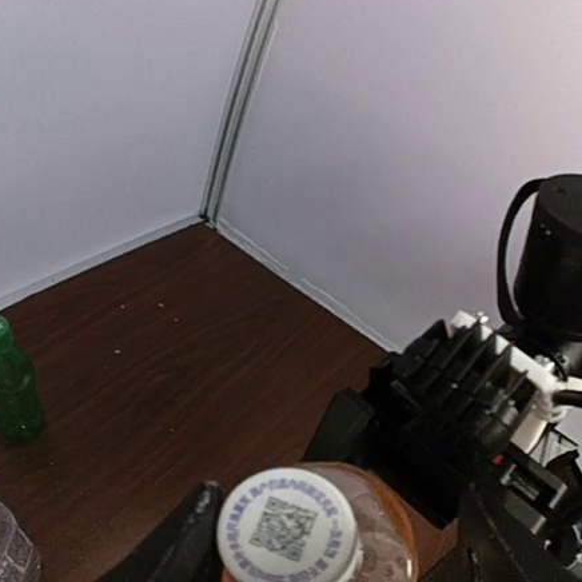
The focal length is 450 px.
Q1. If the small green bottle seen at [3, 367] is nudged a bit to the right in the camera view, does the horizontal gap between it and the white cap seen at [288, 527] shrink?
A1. yes

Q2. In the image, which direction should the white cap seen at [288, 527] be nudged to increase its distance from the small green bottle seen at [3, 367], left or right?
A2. right

